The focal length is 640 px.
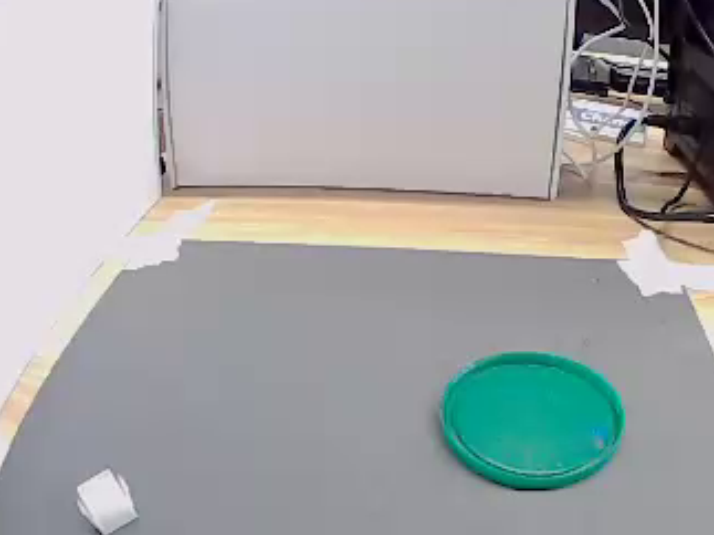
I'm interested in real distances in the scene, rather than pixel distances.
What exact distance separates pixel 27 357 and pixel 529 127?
0.415m

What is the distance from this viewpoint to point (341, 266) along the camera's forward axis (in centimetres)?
41.1

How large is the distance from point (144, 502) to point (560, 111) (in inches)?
15.57

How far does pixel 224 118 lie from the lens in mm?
501

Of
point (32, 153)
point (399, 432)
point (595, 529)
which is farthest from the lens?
point (32, 153)

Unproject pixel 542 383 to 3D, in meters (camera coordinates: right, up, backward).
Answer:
(0.089, -0.057, -0.295)

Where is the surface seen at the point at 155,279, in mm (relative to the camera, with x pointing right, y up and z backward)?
(-145, -8, -411)

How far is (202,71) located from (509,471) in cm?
39.7

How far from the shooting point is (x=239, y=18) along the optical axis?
0.449 metres

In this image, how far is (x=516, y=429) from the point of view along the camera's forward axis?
0.270 meters

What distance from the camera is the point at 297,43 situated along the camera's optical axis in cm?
45.4

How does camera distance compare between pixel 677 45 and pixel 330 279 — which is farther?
pixel 677 45

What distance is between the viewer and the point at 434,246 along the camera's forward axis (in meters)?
0.430

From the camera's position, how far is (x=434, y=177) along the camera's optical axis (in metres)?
0.498

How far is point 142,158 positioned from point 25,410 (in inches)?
10.51

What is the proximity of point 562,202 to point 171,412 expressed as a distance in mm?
344

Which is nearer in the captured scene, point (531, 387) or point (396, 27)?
point (531, 387)

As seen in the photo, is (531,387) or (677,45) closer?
(531,387)

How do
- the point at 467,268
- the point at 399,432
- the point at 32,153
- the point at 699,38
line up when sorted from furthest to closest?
the point at 699,38
the point at 467,268
the point at 32,153
the point at 399,432

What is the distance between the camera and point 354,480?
0.836 feet

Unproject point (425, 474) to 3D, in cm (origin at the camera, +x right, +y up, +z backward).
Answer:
(2.7, -8.8, -25.5)

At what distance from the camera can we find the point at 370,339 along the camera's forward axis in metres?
0.343

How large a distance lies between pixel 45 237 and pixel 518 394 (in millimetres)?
315
